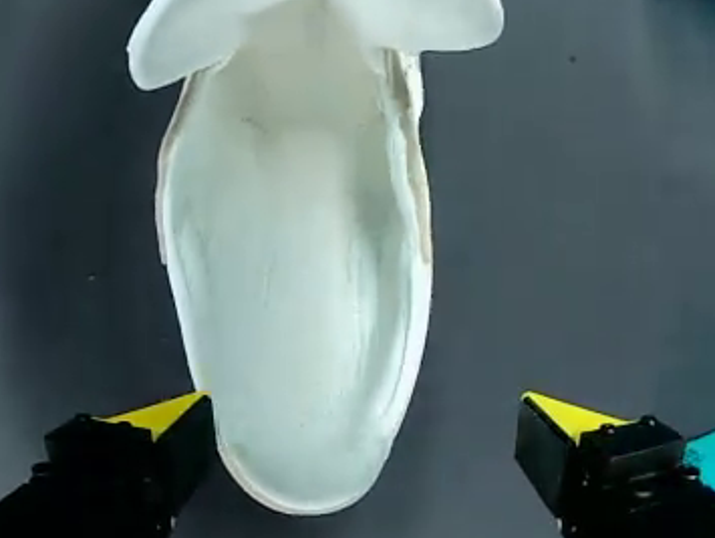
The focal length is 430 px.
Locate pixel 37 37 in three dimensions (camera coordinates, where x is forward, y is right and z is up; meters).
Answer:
(0.188, -0.215, 0.149)

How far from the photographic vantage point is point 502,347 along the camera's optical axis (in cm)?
23.3

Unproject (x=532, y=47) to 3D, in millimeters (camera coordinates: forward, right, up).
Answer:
(219, 108, 136)

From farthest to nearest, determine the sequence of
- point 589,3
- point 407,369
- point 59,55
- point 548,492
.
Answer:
point 589,3 > point 59,55 > point 407,369 > point 548,492

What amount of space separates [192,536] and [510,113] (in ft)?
1.094

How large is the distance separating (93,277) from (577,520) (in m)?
0.243

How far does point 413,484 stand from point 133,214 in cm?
22.6

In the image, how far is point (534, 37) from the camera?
8.62 inches

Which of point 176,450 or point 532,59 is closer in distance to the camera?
point 176,450

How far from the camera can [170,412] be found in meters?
0.092

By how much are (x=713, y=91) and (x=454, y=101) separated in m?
0.252

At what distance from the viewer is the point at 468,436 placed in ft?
0.773

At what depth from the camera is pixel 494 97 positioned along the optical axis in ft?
0.721

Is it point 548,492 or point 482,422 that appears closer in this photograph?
point 548,492

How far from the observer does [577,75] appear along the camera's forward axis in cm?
22.4

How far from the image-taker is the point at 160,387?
21.5cm

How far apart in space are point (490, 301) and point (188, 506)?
8.89 inches

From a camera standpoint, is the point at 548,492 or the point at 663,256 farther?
the point at 663,256

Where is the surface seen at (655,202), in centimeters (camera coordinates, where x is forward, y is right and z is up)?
(23.6, 20.5, 4.3)

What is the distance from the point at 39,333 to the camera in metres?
0.205

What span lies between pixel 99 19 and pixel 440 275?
0.853 ft

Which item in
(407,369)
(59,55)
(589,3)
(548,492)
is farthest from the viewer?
(589,3)

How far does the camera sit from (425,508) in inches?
9.37
